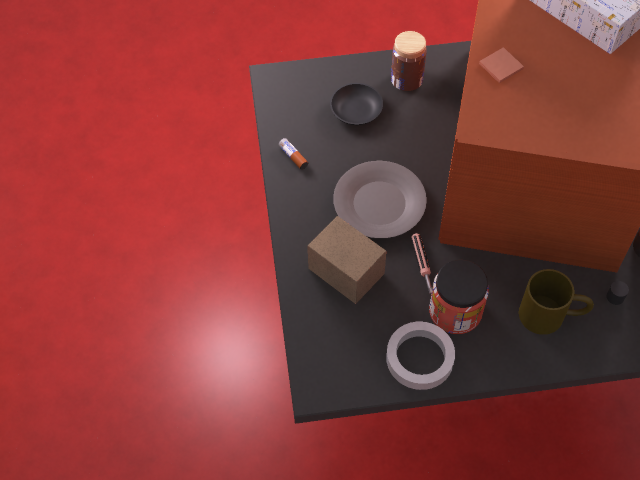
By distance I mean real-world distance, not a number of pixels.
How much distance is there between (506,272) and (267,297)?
0.806 meters

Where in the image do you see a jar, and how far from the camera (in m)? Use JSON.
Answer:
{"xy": [408, 61], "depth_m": 1.745}

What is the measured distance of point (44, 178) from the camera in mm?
2480

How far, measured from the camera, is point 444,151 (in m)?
1.747

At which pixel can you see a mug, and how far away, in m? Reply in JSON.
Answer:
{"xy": [549, 295], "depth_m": 1.582}

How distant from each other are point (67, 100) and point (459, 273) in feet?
4.849

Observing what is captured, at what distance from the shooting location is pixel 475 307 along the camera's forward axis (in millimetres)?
1491

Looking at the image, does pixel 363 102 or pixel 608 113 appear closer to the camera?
pixel 608 113

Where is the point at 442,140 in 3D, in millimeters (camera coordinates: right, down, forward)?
(219, -178, 1759)

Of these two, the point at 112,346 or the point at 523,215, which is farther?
the point at 112,346

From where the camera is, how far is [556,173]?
56.07 inches

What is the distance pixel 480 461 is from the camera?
208.6 centimetres

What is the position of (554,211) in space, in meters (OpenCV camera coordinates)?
(0.358, -0.044, 1.505)

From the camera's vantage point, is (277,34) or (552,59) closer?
(552,59)

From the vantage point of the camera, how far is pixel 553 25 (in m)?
1.523

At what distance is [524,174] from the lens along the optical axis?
1442mm

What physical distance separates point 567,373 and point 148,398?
39.69 inches

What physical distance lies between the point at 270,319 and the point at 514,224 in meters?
0.851

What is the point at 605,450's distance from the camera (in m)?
2.094
